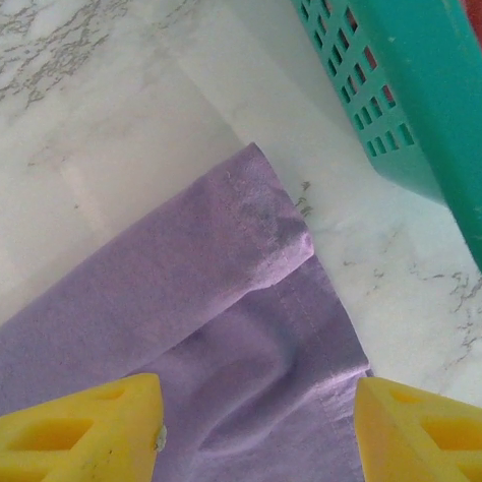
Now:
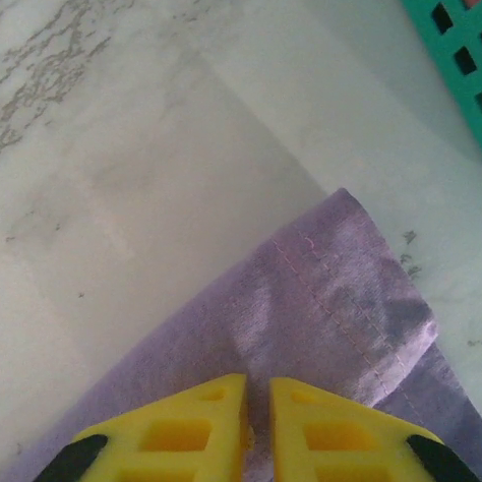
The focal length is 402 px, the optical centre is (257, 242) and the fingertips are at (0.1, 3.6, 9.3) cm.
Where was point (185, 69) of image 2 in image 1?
[158, 59]
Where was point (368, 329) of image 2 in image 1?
[264, 233]
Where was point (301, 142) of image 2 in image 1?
[234, 115]
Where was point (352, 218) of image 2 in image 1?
[255, 159]
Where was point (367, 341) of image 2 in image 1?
[263, 240]
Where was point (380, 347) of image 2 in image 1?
[271, 245]
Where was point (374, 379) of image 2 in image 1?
[267, 267]
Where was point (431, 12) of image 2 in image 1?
[314, 34]
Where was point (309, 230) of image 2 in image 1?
[228, 166]
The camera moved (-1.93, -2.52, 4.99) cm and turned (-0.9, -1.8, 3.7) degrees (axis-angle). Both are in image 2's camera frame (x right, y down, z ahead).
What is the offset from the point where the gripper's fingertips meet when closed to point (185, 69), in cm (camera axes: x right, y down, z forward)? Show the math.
In image 1: (158, 59)
Lens distortion: small
With the camera's turn undone = (158, 59) rotated by (0.9, 1.8, -3.7) degrees = (159, 59)
Parallax in x = 159 − 185 = -26 px
Pixels from centre = 159 − 257 = -98 px
Depth = (focal length × move right − pixels from centre × move ahead) ÷ parallax = (402 × (-1.93) − (-98) × 4.99) ÷ (-26) = (-775.86 − (-489.02)) ÷ (-26) = -286.84 ÷ (-26) = 11.0 cm
Right of the camera = (x − centre x) × depth ÷ focal length = (185 − 257) × 11.0 ÷ 402 = -2.0 cm
Down from the camera = (y − centre y) × depth ÷ focal length = (69 − 242) × 11.0 ÷ 402 = -4.7 cm
From the fingertips = (right, down, depth) − fingertips = (-2.0, -4.7, 11.0) − (0.1, 3.6, 9.3) = (-2.1, -8.3, 1.7) cm
Between the fingers? no
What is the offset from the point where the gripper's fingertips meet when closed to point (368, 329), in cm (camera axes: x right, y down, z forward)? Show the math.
In image 1: (264, 233)
Lens distortion: small
With the camera's turn undone = (264, 233) rotated by (0.9, 1.8, -3.7) degrees = (276, 226)
Parallax in y = 226 − 329 = -103 px
Pixels from centre = 226 − 242 = -16 px
Depth = (focal length × move down − pixels from centre × move ahead) ÷ parallax = (402 × (-2.52) − (-16) × 4.99) ÷ (-103) = (-1013.04 − (-79.84)) ÷ (-103) = -933.2 ÷ (-103) = 9.1 cm
Right of the camera = (x − centre x) × depth ÷ focal length = (368 − 257) × 9.1 ÷ 402 = 2.5 cm
Down from the camera = (y − centre y) × depth ÷ focal length = (329 − 242) × 9.1 ÷ 402 = 2.0 cm
From the fingertips = (right, down, depth) − fingertips = (2.5, 2.0, 9.1) − (0.1, 3.6, 9.3) = (2.4, -1.6, -0.2) cm
Between the fingers? maybe
